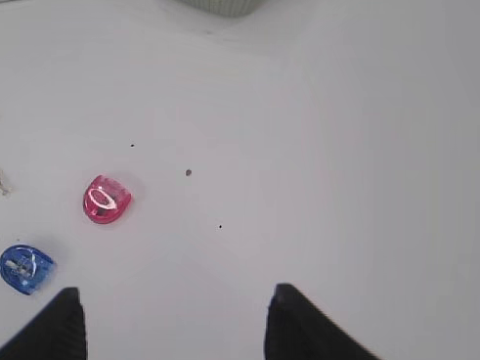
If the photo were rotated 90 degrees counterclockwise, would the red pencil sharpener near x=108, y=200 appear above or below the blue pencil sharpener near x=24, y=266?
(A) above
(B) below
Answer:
A
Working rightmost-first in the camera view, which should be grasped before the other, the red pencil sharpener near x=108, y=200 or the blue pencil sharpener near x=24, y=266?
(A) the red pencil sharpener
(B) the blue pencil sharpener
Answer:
A
